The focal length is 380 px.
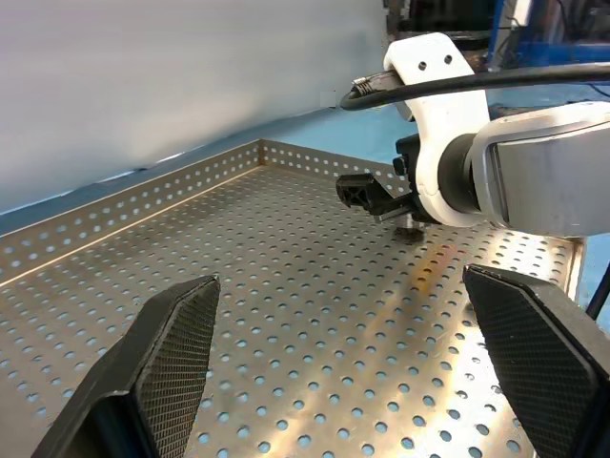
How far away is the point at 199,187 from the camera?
48.3 centimetres

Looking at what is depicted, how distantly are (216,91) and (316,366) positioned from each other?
0.540m

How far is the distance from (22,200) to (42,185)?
29 mm

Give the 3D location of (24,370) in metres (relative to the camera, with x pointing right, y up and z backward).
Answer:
(-0.185, -0.092, -0.247)

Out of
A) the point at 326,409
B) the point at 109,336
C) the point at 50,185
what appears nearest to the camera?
the point at 326,409

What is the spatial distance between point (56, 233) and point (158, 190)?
0.379 feet

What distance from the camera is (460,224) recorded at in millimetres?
260

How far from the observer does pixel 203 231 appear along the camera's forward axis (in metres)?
0.399

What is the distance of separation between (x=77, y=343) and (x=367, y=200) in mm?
243

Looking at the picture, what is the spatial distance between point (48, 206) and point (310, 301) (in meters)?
0.378

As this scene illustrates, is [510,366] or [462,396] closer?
[510,366]

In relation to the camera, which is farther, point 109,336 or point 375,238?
point 375,238

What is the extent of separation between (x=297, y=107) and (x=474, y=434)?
73.1 centimetres

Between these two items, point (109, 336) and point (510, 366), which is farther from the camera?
point (109, 336)

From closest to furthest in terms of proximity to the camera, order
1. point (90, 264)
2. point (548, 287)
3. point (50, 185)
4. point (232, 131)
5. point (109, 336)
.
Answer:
point (548, 287) < point (109, 336) < point (90, 264) < point (50, 185) < point (232, 131)

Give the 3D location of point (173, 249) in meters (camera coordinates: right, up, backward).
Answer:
(-0.128, -0.017, -0.369)

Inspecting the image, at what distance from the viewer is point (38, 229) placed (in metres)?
0.341

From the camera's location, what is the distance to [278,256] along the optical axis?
353 millimetres

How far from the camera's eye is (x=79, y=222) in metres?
0.371

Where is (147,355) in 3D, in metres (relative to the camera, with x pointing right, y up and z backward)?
(-0.028, -0.022, -0.067)

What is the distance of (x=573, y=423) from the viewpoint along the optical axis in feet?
0.209

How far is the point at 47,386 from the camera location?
236mm

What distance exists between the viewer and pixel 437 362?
24.3cm
